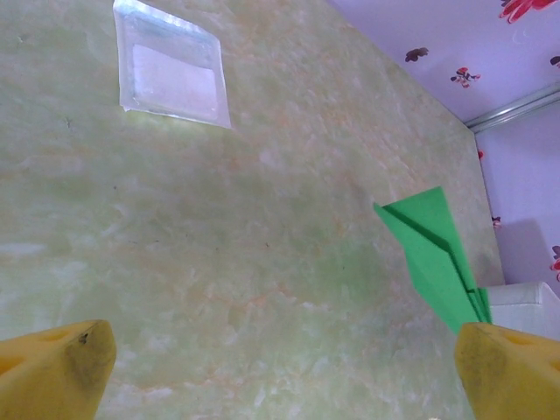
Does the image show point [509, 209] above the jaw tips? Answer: Yes.
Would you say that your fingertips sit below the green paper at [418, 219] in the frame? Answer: Yes.
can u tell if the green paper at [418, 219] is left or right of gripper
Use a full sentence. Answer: Relative to the gripper, the green paper at [418, 219] is on the right.
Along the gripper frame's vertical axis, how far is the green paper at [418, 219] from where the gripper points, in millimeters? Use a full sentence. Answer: In the gripper's frame, the vertical correction needed to align with the green paper at [418, 219] is 98 mm down.
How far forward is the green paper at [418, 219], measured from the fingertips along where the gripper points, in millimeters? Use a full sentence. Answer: Only counting the approach direction, the green paper at [418, 219] is forward of the fingertip plane by 221 mm.
